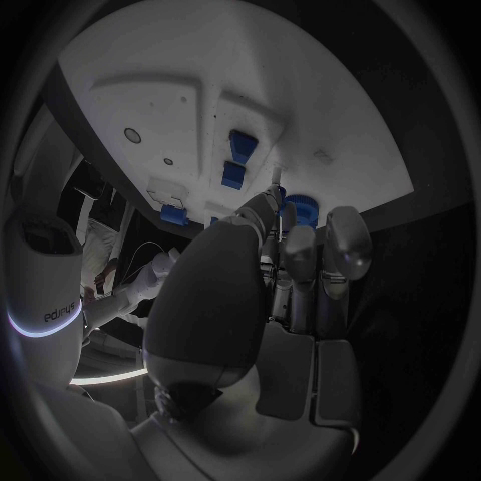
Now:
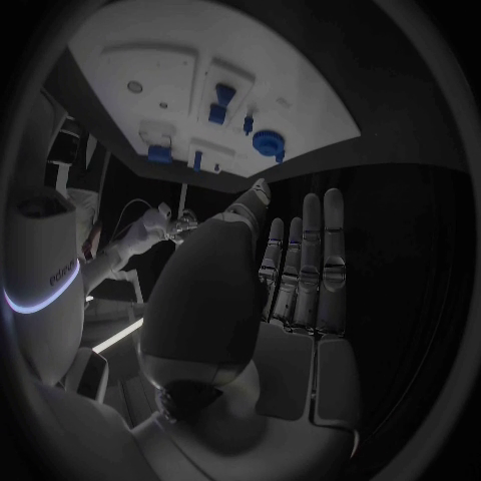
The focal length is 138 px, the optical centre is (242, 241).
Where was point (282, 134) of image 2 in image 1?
[317, 200]
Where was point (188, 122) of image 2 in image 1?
[201, 184]
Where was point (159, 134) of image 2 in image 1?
[169, 195]
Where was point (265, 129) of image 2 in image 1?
[295, 194]
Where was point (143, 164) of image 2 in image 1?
[160, 221]
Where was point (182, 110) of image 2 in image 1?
[191, 169]
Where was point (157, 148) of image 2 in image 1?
[170, 209]
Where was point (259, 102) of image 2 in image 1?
[289, 158]
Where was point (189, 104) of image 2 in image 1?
[198, 162]
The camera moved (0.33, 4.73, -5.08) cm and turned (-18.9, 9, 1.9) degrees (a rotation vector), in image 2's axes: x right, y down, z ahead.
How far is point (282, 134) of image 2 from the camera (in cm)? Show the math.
In image 1: (317, 200)
Lens distortion: too large to triangulate
Depth ≈ 21.0 cm
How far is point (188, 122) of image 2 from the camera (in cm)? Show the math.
In image 1: (201, 184)
Lens distortion: too large to triangulate
Depth ≈ 20.7 cm
